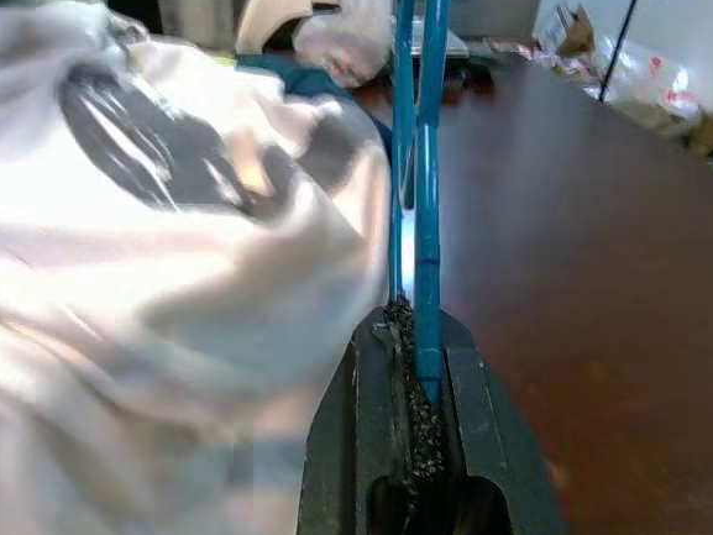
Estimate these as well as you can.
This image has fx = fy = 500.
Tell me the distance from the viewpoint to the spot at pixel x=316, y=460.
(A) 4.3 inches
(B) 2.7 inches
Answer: (B)
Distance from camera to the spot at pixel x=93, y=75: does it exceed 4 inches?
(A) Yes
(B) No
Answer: (A)
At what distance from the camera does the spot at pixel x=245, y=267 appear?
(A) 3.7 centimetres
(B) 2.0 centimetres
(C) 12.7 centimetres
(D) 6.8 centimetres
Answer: (C)
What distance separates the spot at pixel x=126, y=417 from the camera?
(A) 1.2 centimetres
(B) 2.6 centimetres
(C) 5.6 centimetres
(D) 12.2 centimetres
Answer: (D)
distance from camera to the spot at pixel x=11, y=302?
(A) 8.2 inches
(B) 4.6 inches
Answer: (B)
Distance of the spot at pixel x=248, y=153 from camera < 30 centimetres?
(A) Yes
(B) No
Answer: (A)
